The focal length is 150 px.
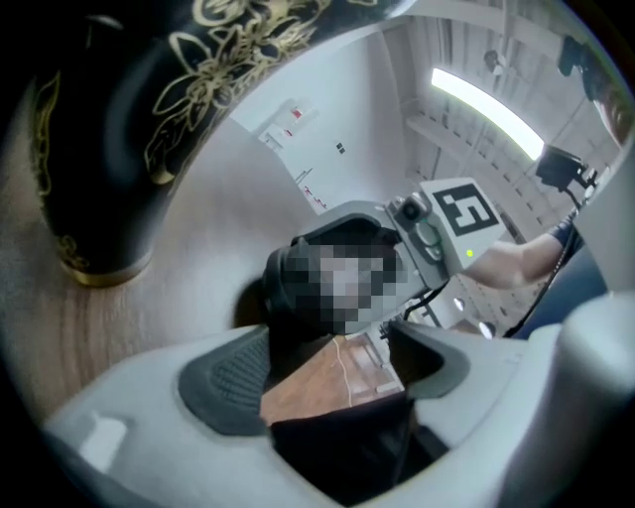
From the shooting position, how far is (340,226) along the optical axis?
14.7 centimetres

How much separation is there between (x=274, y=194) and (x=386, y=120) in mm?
2669

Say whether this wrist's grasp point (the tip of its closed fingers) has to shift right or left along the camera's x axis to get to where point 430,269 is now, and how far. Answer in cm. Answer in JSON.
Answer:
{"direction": "right", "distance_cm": 8.2}

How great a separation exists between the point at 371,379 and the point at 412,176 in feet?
13.570

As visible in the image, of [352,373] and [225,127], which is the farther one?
[352,373]

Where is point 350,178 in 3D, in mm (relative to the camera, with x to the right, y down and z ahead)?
(527, -1352, 2589)

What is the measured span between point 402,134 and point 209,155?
317.6 centimetres

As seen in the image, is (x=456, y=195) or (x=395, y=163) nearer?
(x=456, y=195)

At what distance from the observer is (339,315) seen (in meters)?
0.110

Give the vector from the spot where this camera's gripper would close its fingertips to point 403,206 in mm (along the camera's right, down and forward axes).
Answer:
(64, -92, 10)

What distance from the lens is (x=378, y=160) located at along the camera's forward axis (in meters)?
2.465

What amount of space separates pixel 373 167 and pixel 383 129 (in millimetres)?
739

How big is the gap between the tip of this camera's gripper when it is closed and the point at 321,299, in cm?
1.8

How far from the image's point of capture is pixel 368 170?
2.588m

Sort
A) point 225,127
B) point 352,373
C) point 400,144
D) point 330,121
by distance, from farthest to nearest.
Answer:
point 400,144 > point 330,121 > point 352,373 > point 225,127

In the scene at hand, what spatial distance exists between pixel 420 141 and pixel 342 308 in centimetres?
362.0

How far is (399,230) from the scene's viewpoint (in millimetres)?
126

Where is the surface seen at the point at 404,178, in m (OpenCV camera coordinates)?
(2.024, -1.797, 3.208)

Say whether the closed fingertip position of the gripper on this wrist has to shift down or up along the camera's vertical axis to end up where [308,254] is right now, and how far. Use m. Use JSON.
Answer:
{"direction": "up", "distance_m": 0.050}

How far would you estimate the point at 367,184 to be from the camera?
289.7cm

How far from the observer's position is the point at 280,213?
0.853 ft

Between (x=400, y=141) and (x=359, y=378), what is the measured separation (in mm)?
3596

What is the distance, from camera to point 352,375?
110.2 cm

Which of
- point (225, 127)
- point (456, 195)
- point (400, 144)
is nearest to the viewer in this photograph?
point (456, 195)

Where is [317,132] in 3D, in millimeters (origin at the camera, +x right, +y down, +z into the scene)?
(-58, -1549, 1651)

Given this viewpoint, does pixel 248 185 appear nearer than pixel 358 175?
Yes

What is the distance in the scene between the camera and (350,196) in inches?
118.67
